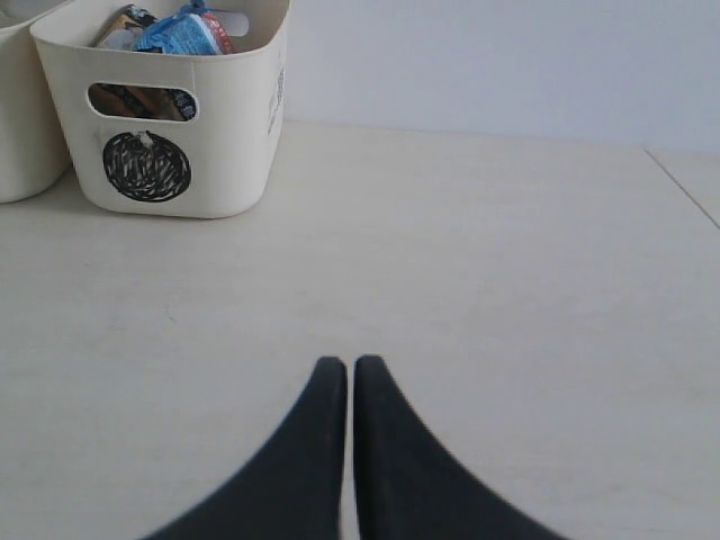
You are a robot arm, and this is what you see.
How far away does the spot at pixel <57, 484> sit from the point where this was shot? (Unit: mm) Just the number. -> 278
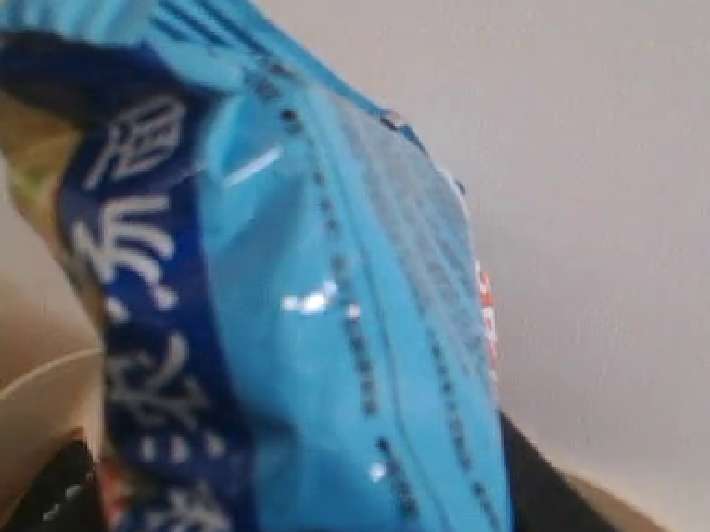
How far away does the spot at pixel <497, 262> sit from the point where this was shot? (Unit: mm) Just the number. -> 216
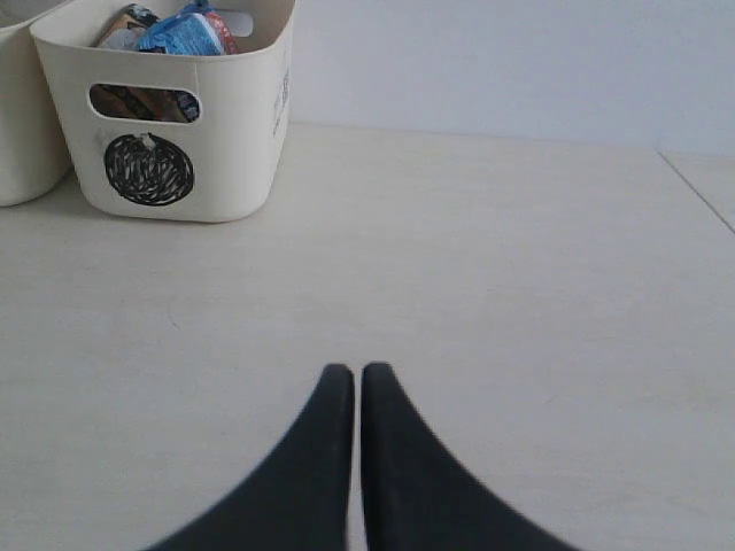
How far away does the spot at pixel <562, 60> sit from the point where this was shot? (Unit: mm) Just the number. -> 610
